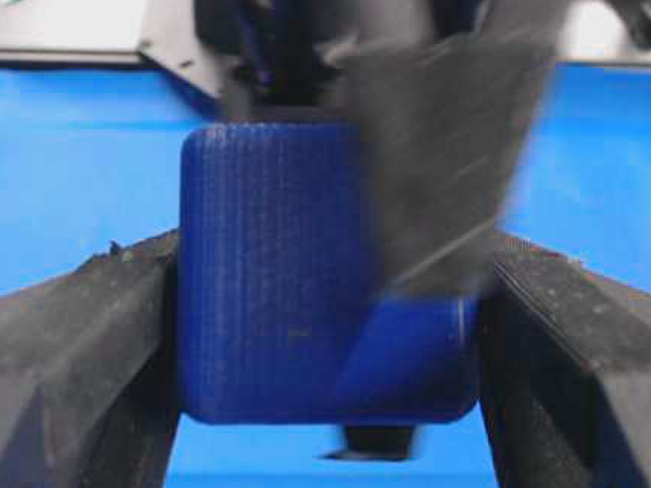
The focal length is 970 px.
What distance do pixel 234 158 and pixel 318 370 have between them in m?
0.028

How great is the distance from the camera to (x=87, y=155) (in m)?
0.618

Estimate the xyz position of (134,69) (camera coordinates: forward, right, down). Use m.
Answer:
(0.674, -0.134, -0.123)

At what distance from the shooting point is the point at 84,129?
63.6cm

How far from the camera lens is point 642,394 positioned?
0.091 m

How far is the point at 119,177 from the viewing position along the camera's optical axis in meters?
0.605

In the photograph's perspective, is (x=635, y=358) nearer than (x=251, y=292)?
Yes

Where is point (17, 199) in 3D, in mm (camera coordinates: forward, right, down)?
(588, -187, -27)

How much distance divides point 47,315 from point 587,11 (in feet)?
2.446

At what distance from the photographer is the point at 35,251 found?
1.829ft

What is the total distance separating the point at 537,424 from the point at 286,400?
37 millimetres

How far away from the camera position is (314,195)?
0.398ft

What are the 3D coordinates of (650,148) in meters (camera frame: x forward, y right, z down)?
(0.651, 0.219, -0.065)

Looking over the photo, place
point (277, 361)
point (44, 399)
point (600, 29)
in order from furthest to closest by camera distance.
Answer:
1. point (600, 29)
2. point (277, 361)
3. point (44, 399)

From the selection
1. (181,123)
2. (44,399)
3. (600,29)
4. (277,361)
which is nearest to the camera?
(44,399)

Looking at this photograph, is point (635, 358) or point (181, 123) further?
point (181, 123)

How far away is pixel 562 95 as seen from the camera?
0.672m

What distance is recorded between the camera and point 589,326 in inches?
4.23

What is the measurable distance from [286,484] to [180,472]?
5.0 cm

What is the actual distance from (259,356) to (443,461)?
0.369 meters

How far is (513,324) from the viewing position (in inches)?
4.85

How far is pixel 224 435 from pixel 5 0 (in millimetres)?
452

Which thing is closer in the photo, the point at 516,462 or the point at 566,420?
the point at 566,420
